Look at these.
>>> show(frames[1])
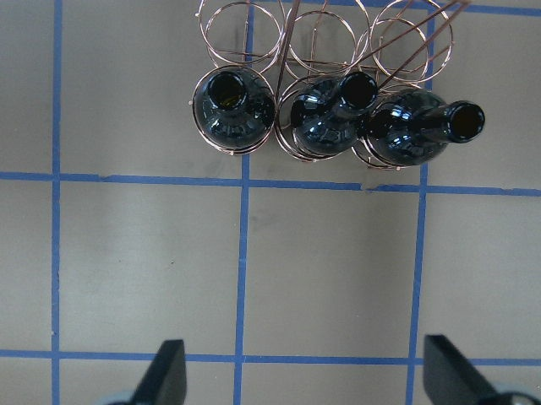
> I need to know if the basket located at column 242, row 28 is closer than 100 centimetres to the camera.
yes
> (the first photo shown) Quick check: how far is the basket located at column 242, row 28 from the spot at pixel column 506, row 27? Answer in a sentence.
It comes to 34.9 centimetres.
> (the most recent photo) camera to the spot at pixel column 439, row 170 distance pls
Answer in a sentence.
It's 52.4 centimetres away.
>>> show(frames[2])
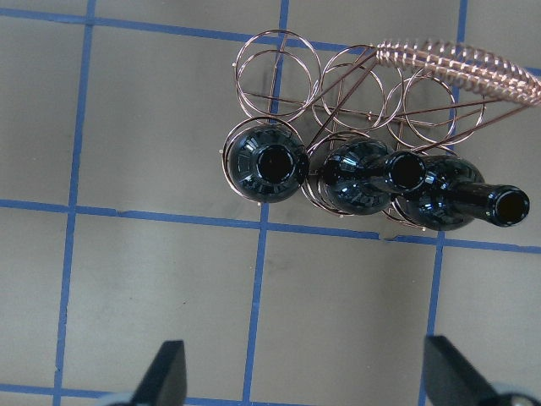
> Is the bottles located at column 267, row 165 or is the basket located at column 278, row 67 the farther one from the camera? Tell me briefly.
Farther: the basket
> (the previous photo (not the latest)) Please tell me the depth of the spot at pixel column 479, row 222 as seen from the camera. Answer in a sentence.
The depth is 53.1 centimetres.
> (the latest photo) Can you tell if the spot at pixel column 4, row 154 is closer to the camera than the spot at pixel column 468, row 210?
no
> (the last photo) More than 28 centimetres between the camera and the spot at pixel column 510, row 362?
yes
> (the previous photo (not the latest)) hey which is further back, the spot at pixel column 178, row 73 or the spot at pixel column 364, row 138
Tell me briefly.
the spot at pixel column 178, row 73
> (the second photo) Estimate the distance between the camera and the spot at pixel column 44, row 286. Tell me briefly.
Approximately 49.8 centimetres.
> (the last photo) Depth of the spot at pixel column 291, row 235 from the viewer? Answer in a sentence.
Its depth is about 51.3 centimetres.
